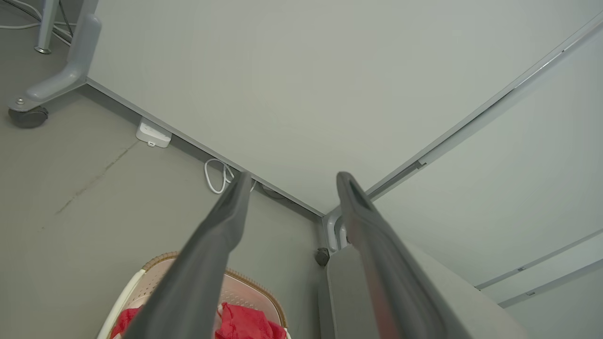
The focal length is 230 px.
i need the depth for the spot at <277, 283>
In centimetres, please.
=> 69.5 cm
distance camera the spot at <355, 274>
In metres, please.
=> 0.612 m
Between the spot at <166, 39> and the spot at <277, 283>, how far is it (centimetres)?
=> 73.9 cm
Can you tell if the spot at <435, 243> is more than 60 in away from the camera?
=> no
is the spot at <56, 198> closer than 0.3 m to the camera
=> no
